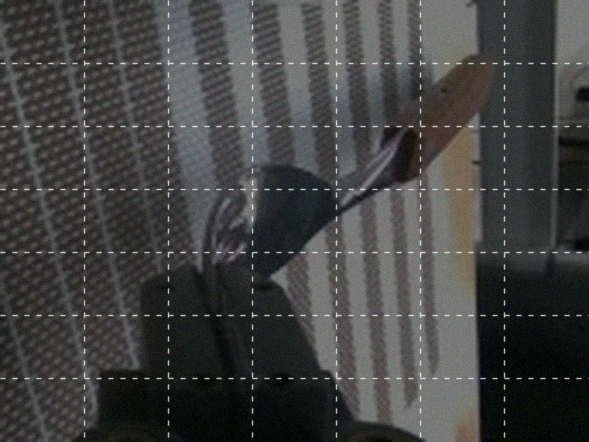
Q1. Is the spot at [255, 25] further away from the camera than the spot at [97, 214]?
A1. yes

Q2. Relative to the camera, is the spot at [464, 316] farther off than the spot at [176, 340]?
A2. yes

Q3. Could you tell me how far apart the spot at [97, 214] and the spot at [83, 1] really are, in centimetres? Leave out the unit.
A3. 3.5

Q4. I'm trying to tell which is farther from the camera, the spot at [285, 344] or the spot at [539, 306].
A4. spot at [539, 306]

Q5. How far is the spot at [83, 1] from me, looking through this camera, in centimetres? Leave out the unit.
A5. 11.9

